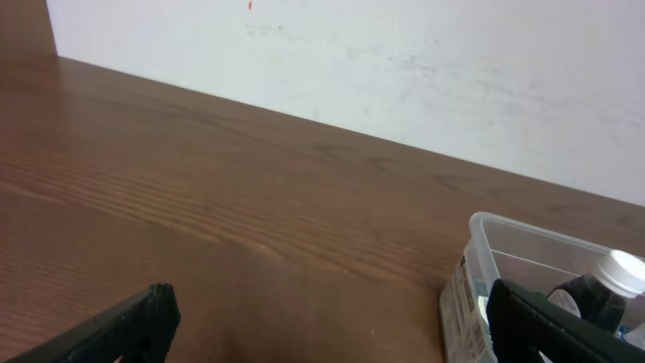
The lateral and vertical move bringing the gripper in line with the dark bottle is 21 cm right and 11 cm down.
From the hand's current position, the white cap is to the right.
The white cap lies ahead of the gripper tips, along the gripper axis, by 11 cm.
